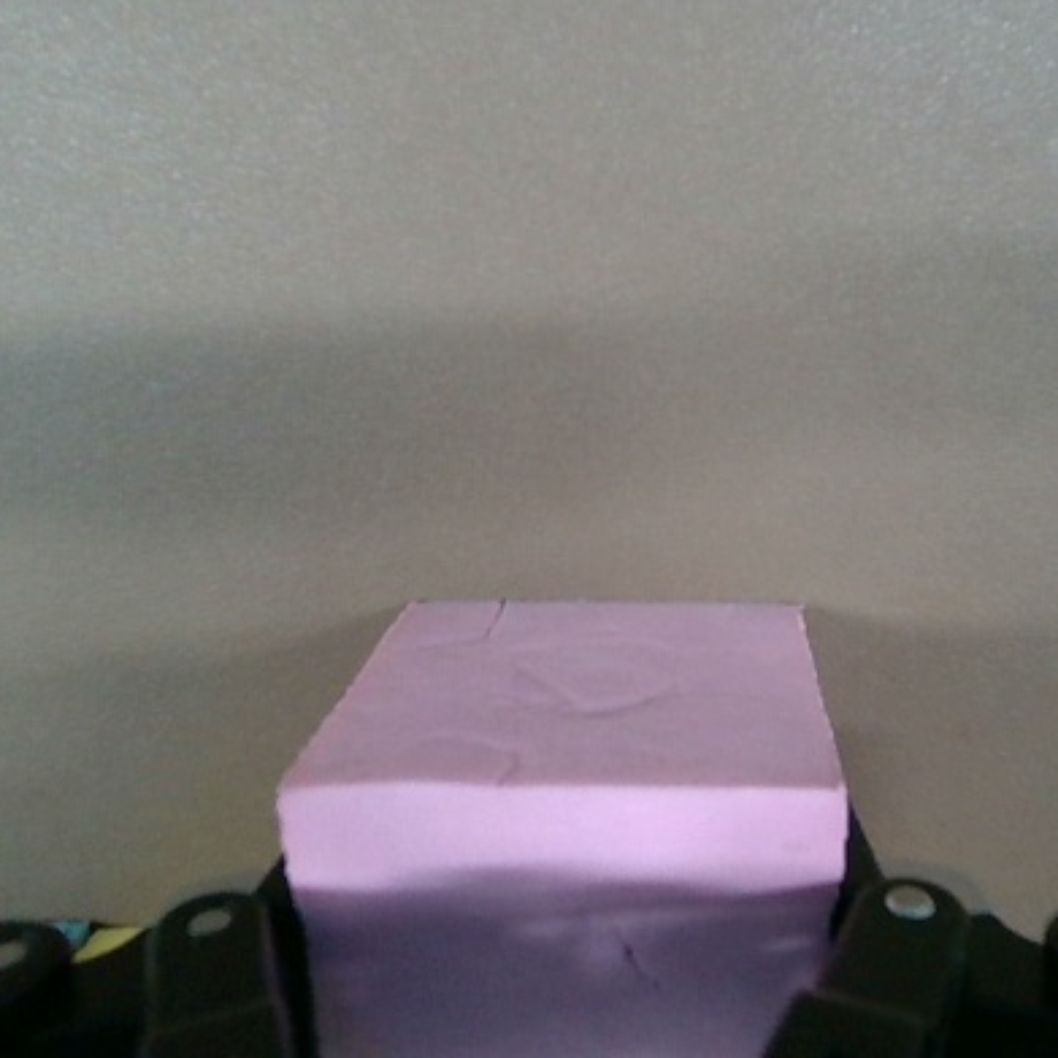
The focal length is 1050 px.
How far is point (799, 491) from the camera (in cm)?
16.4
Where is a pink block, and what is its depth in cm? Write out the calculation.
Pixel: (566, 813)
Edges: (282, 830), (845, 830)
Span in pixels = 845 - 282 = 563 px
Actual span ≈ 5.9 cm
Distance = focal length * actual span / span in pixels = 1050 * 5.9 / 563 = 11.0 cm
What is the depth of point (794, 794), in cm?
10.8
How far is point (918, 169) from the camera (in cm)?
15.5
